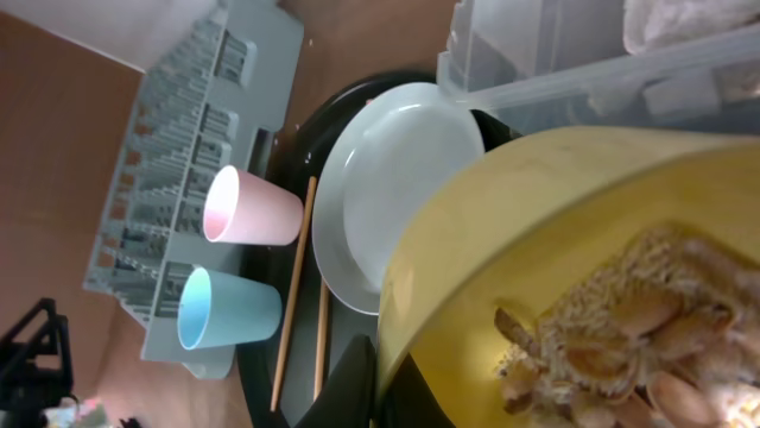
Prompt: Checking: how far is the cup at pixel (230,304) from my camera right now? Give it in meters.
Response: Approximately 0.362 meters.

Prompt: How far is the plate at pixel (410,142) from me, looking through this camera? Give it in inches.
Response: Approximately 12.9 inches.

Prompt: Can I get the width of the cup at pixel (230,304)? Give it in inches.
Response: Approximately 2.6 inches.

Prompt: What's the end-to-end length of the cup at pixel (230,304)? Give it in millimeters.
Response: Approximately 103 millimeters.

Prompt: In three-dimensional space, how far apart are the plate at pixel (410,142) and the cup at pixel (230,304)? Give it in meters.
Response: Approximately 0.224 meters.

